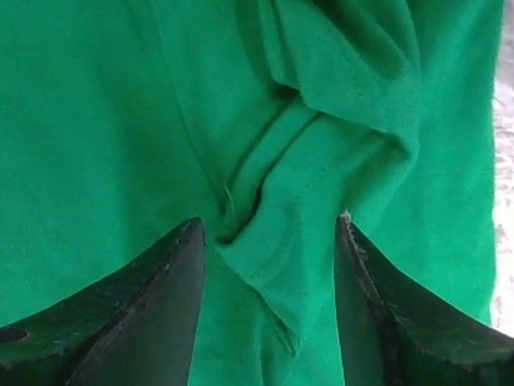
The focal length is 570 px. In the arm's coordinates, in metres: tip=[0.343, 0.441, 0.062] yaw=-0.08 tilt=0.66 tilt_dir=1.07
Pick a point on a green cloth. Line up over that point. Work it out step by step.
Green cloth: at (78, 71)
Spot straight below the gripper: (241, 196)
Offset right in the image ~ -0.043 m
Offset up in the image ~ 0.041 m
Image right, in the arm's axes = (cos(yaw), sin(yaw)) = (cos(-0.08), sin(-0.08)) = (0.997, -0.080)
Image up, in the arm's axes = (-sin(yaw), cos(yaw)) = (0.080, 0.997)
Move = offset right * image right + offset up * image up = -0.043 * (0.997, -0.080) + 0.041 * (0.080, 0.997) = (-0.040, 0.044) m
New position = tip + move = (0.343, 0.441) + (-0.040, 0.044) = (0.303, 0.485) m
Length of the move = sqrt((-0.040)**2 + 0.044**2) = 0.059 m
Lined up before the move (within 0.02 m)? 0.059 >= 0.02, so no
